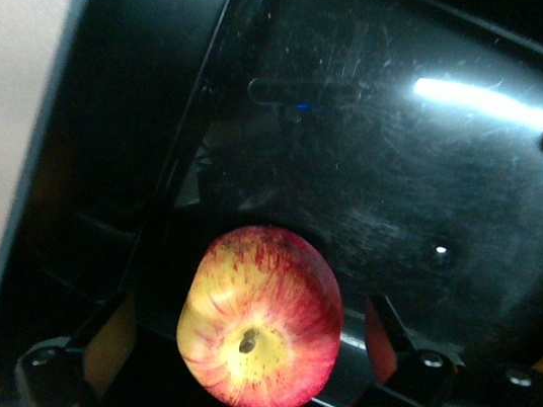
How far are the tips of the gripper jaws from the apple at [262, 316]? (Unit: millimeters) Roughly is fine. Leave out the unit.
21
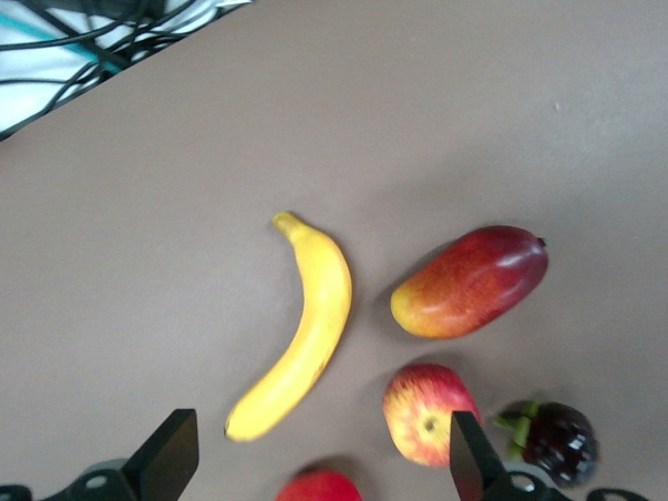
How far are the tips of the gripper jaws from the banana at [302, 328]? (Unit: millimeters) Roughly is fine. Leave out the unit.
176
